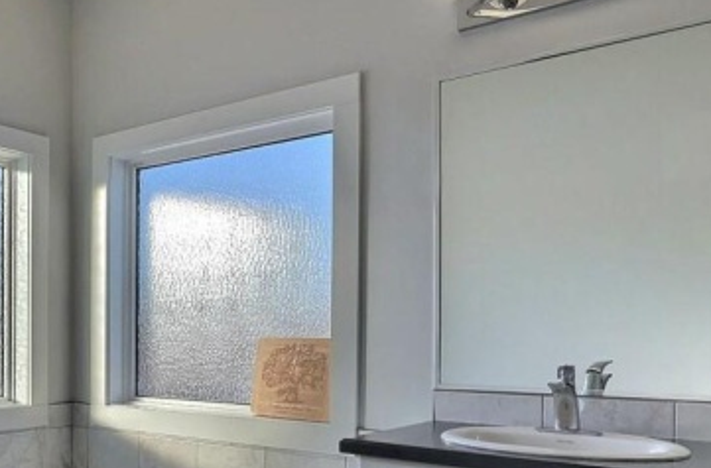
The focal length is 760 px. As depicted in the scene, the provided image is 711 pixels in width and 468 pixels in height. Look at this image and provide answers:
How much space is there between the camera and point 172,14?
2.85m

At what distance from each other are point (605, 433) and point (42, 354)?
6.49 ft

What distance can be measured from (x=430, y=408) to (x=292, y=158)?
0.97 metres

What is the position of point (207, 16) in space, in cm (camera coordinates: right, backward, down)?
(-54, -278, -75)

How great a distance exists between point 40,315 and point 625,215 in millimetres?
2013

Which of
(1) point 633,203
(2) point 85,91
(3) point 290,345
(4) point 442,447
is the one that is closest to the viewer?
(4) point 442,447

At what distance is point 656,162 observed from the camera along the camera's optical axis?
209 centimetres

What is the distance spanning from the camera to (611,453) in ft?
6.07

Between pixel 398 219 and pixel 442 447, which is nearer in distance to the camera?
pixel 442 447

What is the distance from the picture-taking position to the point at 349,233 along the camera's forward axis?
7.87 ft

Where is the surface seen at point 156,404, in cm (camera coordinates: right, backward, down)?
(-77, -281, 66)

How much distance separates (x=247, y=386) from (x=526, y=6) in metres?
1.42

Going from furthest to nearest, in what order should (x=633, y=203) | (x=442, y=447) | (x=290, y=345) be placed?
(x=290, y=345) → (x=633, y=203) → (x=442, y=447)

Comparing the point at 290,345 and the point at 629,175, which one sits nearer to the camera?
the point at 629,175

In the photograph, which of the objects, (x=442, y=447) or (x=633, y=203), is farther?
(x=633, y=203)

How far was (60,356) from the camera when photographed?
2875 mm

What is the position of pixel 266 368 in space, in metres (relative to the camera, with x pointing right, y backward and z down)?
(-0.30, -2.55, 0.46)

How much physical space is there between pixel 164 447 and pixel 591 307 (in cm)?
151

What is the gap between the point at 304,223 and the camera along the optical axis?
8.56 ft

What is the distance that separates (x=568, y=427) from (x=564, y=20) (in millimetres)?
1038

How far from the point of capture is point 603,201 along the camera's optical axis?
7.02ft

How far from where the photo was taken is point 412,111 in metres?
2.38

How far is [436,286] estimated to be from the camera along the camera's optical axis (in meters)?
2.27
